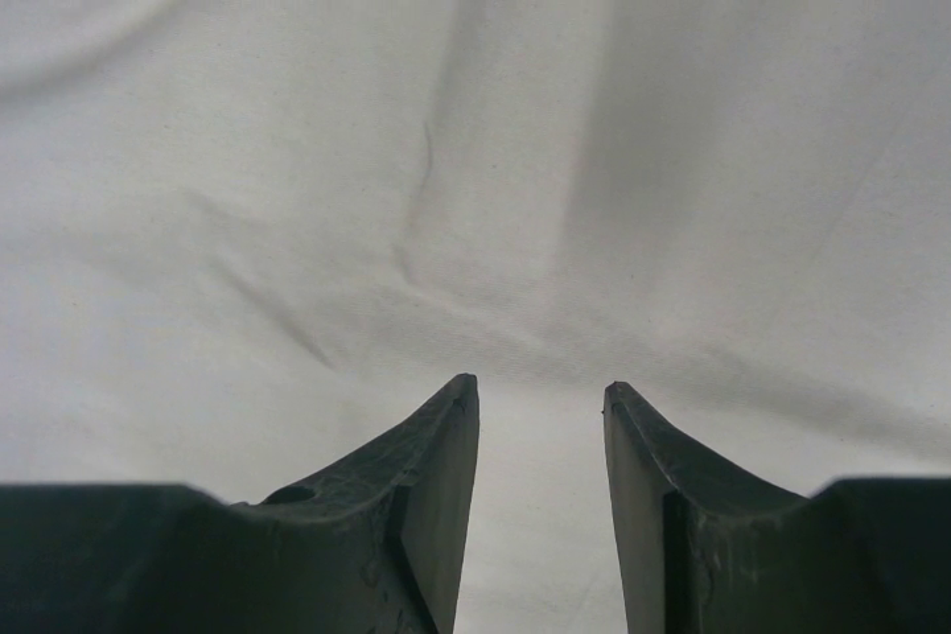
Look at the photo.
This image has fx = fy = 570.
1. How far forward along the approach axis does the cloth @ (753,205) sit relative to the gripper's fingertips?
2.7 inches
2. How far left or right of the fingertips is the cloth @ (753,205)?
2.8 inches right
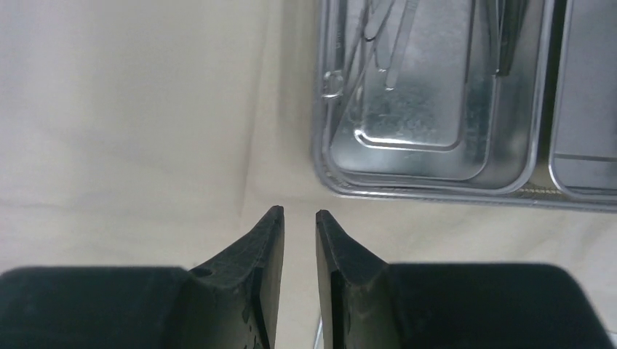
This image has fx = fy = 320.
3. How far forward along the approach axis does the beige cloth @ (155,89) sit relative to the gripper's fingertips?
5.5 inches
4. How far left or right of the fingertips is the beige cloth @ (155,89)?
4.7 inches left
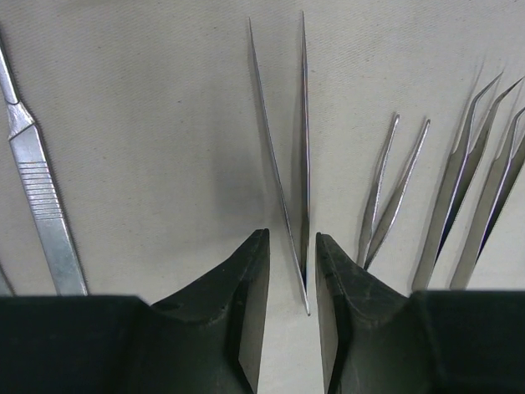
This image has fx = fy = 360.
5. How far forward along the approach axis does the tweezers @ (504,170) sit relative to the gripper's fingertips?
1.5 inches
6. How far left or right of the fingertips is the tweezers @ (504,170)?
4.0 inches right
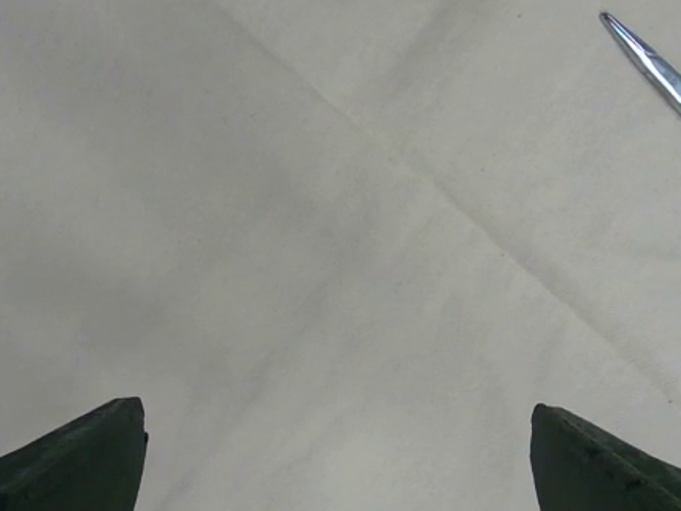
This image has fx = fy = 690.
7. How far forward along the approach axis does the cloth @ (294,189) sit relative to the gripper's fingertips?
4.5 inches
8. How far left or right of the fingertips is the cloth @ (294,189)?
0.6 inches left
